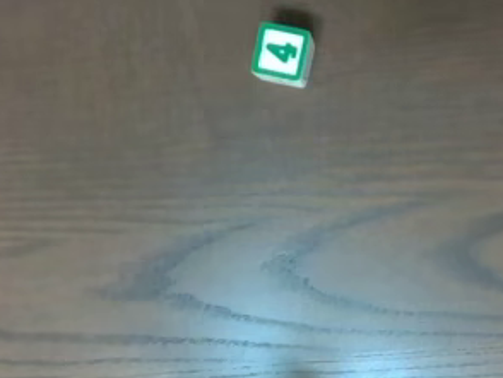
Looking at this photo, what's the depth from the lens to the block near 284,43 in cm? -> 31.6 cm
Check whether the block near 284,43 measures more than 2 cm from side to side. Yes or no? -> Yes
